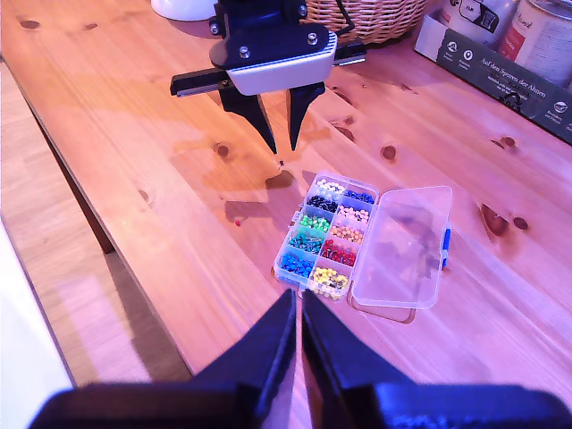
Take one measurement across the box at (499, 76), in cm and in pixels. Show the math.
True size ≈ 4.7 cm
Endpoints: (489, 94), (509, 60)
Size in the image = sqrt((509 - 489)^2 + (94 - 60)^2) = 39 px
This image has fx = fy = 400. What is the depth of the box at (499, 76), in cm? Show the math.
Distance = focal length * true size / size in the image = 400 * 4.7 / 39 = 48.2 cm
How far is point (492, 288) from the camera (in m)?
0.350
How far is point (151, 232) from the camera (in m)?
0.364
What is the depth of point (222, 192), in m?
0.400
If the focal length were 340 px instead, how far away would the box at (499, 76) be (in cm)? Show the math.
Distance = focal length * true size / size in the image = 340 * 4.7 / 39 = 41.0 cm
